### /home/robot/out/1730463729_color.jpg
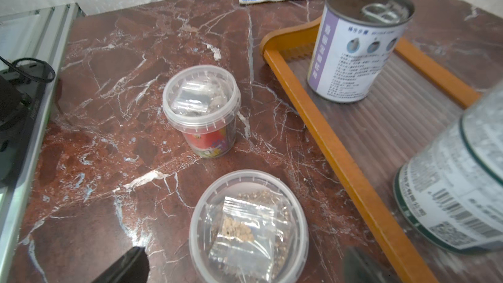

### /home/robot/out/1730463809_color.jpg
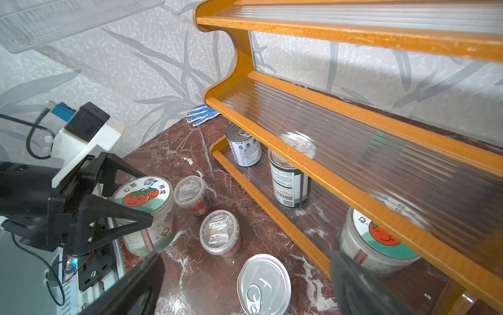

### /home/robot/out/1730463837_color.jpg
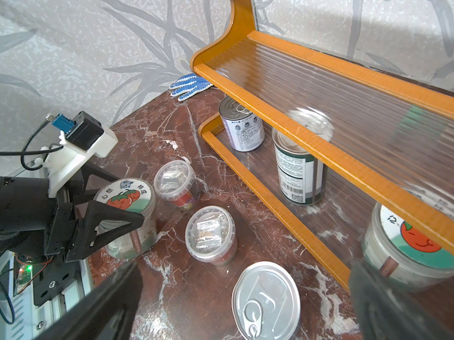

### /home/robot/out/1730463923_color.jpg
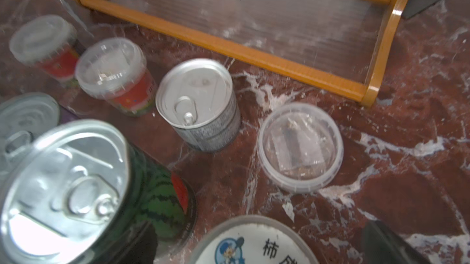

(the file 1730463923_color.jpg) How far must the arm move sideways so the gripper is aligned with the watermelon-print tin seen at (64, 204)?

The off-center distance of the watermelon-print tin seen at (64, 204) from the gripper centerline is 10.5 cm to the left.

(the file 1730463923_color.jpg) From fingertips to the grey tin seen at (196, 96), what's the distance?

The straight-line distance between the gripper tips and the grey tin seen at (196, 96) is 14.8 cm.

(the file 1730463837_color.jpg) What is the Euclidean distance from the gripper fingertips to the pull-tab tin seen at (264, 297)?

Measured from the fingertips, the pull-tab tin seen at (264, 297) is 19.0 cm away.

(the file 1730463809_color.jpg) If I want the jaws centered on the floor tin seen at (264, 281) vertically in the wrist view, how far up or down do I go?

In the tool frame, the floor tin seen at (264, 281)'s up/down displacement from the approach line is 17.0 cm down.

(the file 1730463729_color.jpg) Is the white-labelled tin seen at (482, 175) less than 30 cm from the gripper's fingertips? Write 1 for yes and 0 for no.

1

